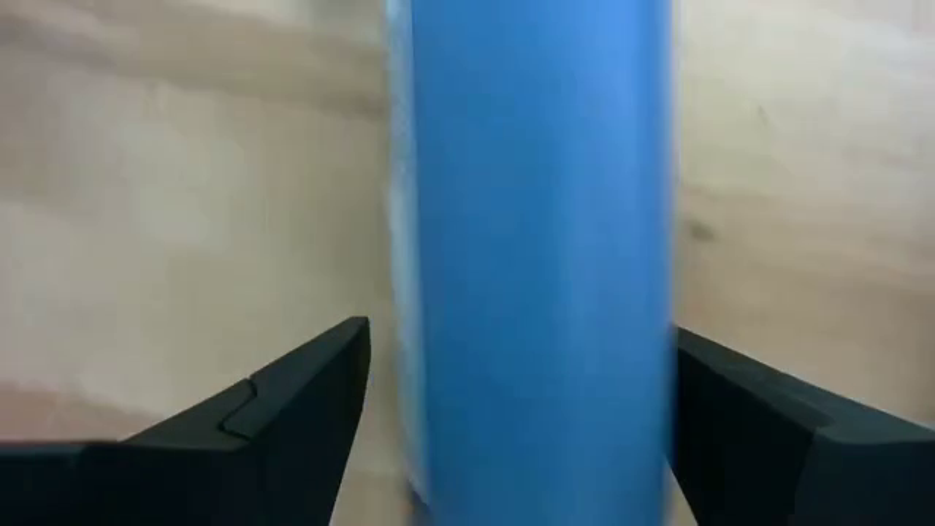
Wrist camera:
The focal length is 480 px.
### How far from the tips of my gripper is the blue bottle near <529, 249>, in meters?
0.042

